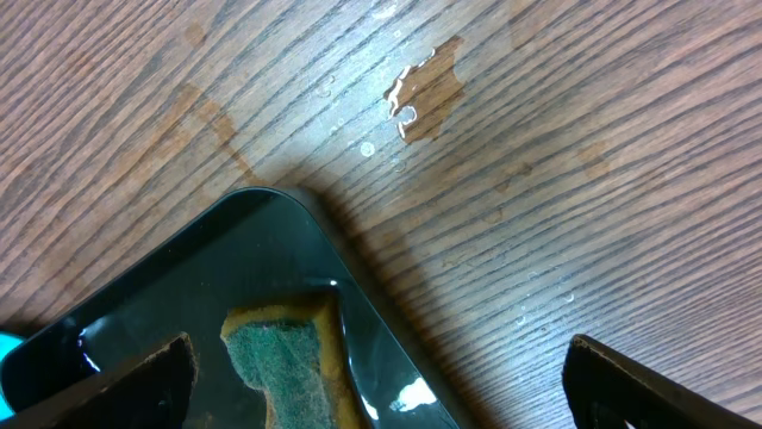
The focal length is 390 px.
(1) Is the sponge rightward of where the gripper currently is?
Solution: no
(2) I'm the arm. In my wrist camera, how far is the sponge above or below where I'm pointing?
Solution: down 0.068 meters
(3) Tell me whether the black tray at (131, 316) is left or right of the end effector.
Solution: left
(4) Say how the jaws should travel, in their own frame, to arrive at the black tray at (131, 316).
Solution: left 0.137 meters; down 0.069 meters; forward 0.096 meters
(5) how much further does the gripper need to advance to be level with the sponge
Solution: about 0.061 meters
